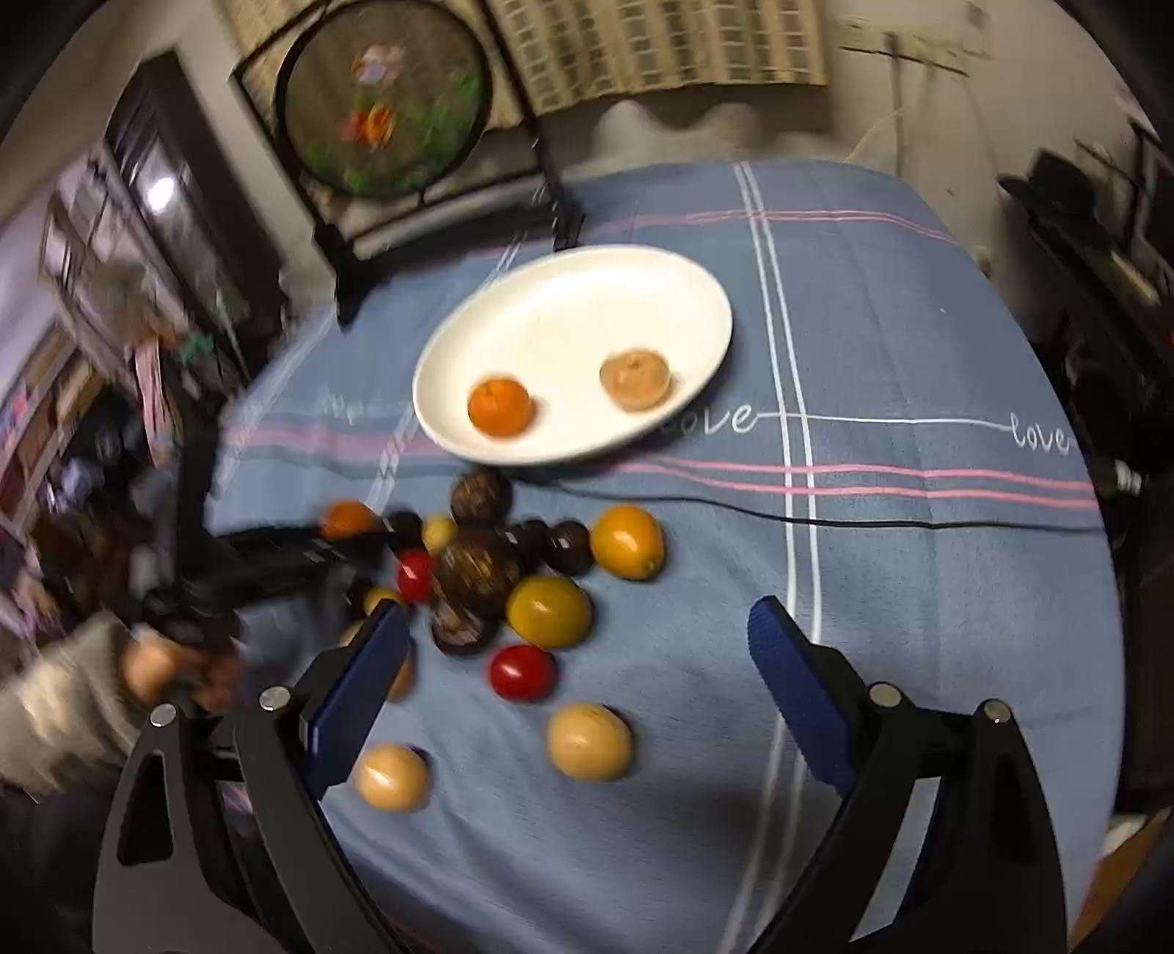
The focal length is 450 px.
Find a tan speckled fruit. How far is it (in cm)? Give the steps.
Pixel: (633, 379)
Edge pixels: (604, 389), (669, 370)
Span in the image = √((669 − 604)² + (389 − 370)²) = 68 px
Physical span ≈ 4.4 cm
Distance from the camera = focal length × physical span / span in the image = 450 × 4.4 / 68 = 29.1 cm
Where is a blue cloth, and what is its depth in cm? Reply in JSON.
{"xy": [878, 372], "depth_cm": 25.3}
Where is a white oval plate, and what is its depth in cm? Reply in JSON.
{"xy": [548, 323], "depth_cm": 39.4}
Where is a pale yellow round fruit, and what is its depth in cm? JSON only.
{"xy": [393, 780], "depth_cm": 18.0}
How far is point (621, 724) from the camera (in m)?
0.177
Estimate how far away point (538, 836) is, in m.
0.170
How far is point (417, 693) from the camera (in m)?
0.233
